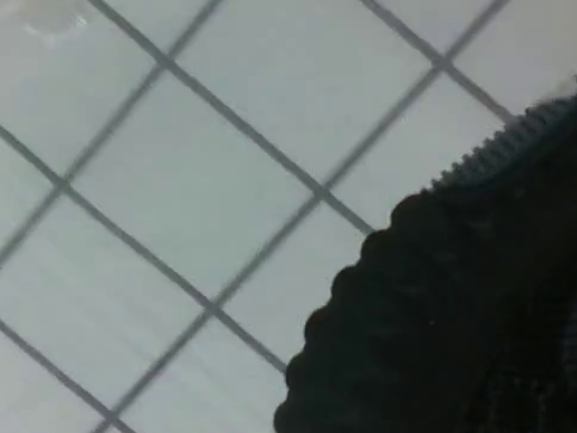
1. What is the depth value of the point at (x=136, y=125), in mm? Leave out the unit.
257
2. 100 mm — is the point at (x=255, y=253) closer than that to the camera? Yes or no?
no
3. What's the z-distance of the point at (x=235, y=352) from the camera, in mm? Leave out the unit.
266
4. Is the gap between the camera and the point at (x=368, y=109) smaller than 200 mm? Yes or no?
no
5. How far into the scene is the point at (x=535, y=14), counting from the camera, in mm? Leave out the unit.
243
6. Checking: how far is the point at (x=167, y=122) from my camera right now, in mm? Leave out the unit.
256
7. What distance separates the point at (x=180, y=286) from the camera, in mm? Leave out the unit.
264
